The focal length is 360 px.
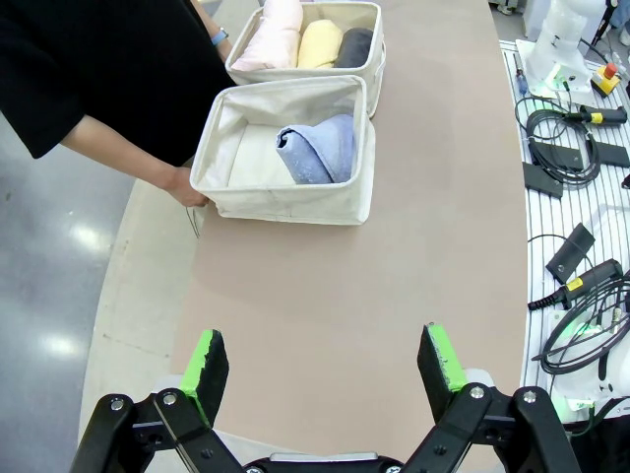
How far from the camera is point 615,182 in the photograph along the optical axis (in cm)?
68.1

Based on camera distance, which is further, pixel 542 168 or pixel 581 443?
pixel 542 168

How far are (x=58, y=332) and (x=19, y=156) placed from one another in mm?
1765

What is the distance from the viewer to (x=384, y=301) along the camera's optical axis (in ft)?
1.842

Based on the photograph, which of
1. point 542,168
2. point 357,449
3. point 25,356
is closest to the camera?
point 357,449

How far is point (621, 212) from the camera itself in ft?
2.158

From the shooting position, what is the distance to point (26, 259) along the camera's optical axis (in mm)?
1877

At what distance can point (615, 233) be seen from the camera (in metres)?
0.647

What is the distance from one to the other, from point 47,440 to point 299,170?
222.3 centimetres

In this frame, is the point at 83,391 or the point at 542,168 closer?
the point at 542,168

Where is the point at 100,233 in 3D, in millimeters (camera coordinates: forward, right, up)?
(1809, -1228, 42)

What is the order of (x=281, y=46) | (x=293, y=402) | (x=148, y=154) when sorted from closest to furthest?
(x=293, y=402), (x=281, y=46), (x=148, y=154)

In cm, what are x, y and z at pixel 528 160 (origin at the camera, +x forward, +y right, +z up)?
(74.1, 51.8, 19.4)

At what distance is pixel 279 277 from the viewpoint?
0.603 metres

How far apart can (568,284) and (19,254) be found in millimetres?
2920

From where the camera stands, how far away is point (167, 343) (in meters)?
1.501

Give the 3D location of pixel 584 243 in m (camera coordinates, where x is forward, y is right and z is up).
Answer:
(0.645, 0.612, -0.008)

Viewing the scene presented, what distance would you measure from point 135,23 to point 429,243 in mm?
650

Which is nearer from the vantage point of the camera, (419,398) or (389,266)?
(419,398)

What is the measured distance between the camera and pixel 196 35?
638 mm

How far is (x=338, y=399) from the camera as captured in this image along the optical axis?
0.523 meters

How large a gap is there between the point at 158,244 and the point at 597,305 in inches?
69.43

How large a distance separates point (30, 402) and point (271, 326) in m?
2.123
